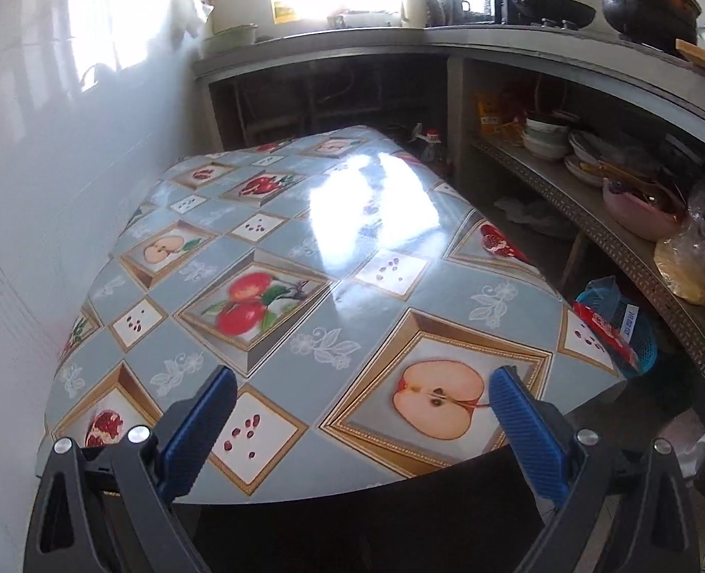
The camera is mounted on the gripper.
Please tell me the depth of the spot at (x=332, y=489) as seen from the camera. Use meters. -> 0.167 meters
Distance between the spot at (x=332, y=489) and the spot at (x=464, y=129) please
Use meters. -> 1.201 meters
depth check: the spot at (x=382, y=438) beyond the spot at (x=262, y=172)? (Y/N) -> N
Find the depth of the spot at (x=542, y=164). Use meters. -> 0.765 meters
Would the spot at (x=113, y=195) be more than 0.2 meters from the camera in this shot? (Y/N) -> Y
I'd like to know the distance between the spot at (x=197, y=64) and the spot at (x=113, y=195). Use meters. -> 0.798 meters
